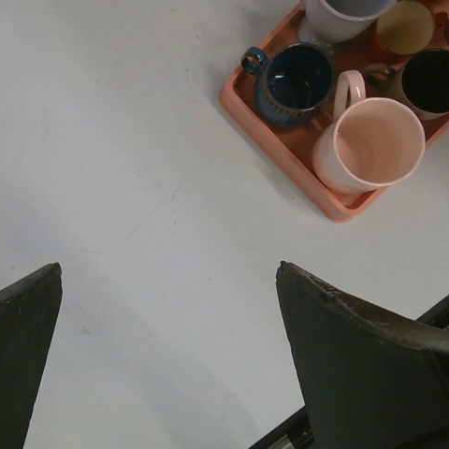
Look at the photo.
**Question:** For someone standing in front of the camera and facing it, is the blue-grey mug at <296, 81> to their left or right?
**Answer:** left

**Question:** Suppose the orange mug at <404, 32> and the blue-grey mug at <296, 81> swapped positions. From the camera's view, which side of the blue-grey mug at <296, 81> would the orange mug at <404, 32> sit on, right or left?
**Answer:** left

**Question:** If this photo were rotated 180 degrees, would the white mug at <372, 145> end up left of centre?
**Answer:** yes

